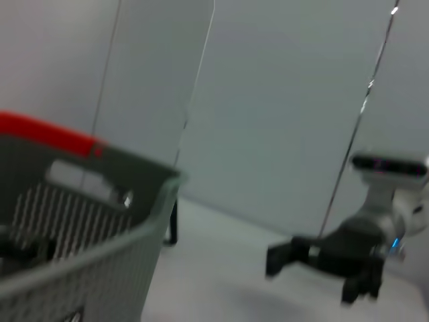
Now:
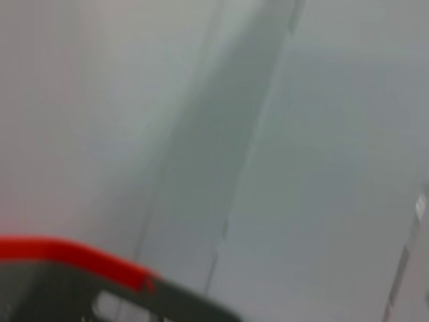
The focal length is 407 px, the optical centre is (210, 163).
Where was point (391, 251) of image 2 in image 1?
[339, 137]
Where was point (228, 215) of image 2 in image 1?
[188, 109]
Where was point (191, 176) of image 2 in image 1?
[145, 64]
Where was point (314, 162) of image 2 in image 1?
[272, 53]
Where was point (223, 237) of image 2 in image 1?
[185, 132]
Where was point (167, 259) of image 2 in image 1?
[127, 147]
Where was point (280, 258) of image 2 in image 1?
[238, 149]
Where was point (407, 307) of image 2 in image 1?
[352, 186]
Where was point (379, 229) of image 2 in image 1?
[330, 116]
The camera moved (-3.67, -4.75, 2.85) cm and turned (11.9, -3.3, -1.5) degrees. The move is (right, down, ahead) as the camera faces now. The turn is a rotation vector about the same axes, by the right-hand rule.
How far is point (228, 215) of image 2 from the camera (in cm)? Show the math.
Same point in image 1: (188, 109)
Lens distortion: small
Without the rotation = (188, 109) rotated by (-11.9, 3.3, 1.5) degrees = (212, 194)
Disparity in y = 194 − 215 = -21 px
Pixels from centre = 194 − 163 = 31 px
Depth = (focal length × move down − pixels from centre × move ahead) / disparity = (407 × (-4.75) − 31 × 2.85) / (-21) = (-1933.25 − 88.35) / (-21) = -2021.6 / (-21) = 96.3 cm
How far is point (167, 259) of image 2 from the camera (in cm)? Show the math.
Same point in image 1: (127, 147)
Lens distortion: small
Without the rotation = (127, 147) rotated by (-11.9, 3.3, 1.5) degrees = (150, 230)
Disparity in y = 230 − 259 = -29 px
Pixels from centre = 230 − 163 = 67 px
Depth = (focal length × move down − pixels from centre × move ahead) / disparity = (407 × (-4.75) − 67 × 2.85) / (-29) = (-1933.25 − 190.95) / (-29) = -2124.2 / (-29) = 73.2 cm
